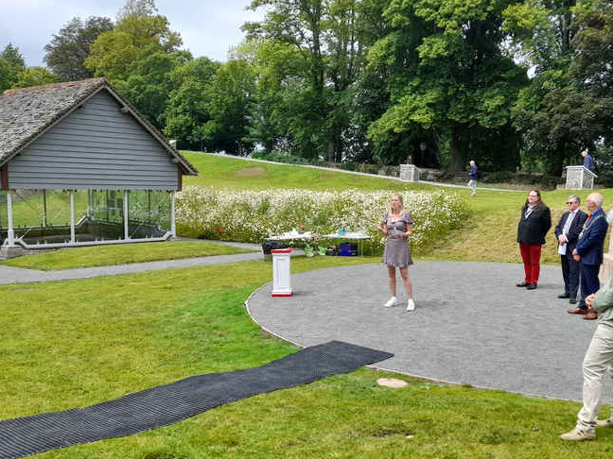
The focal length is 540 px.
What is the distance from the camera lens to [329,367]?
7.25 metres

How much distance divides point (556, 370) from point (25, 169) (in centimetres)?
2093

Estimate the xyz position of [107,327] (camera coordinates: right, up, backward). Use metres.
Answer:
(-3.62, -1.78, -9.81)

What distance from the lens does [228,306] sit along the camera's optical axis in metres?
11.4

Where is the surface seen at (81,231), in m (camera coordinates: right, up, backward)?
(-11.61, -0.12, -27.77)

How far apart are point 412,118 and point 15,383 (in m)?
36.1

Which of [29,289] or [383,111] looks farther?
[383,111]

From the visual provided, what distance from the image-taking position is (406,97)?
41.2 meters

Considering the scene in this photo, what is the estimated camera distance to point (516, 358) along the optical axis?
776 cm

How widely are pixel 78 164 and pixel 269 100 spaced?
40741mm

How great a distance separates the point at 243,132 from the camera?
68.3 meters

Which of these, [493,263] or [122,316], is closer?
[122,316]

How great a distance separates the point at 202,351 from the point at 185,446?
11.5 ft

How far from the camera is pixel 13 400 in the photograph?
6153mm

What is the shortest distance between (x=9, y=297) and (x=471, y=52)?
3782cm

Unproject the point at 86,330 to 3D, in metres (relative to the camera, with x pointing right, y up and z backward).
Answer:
(-3.94, -1.80, -9.65)

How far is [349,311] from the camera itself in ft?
35.3

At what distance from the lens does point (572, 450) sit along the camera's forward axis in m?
4.54

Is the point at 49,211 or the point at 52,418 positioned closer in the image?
the point at 52,418

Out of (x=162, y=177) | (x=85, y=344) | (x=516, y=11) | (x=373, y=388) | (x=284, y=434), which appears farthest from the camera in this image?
(x=516, y=11)

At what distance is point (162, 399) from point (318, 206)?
18.4 meters

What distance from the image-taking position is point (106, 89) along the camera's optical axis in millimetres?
23661

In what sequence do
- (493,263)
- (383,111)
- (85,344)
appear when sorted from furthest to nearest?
1. (383,111)
2. (493,263)
3. (85,344)
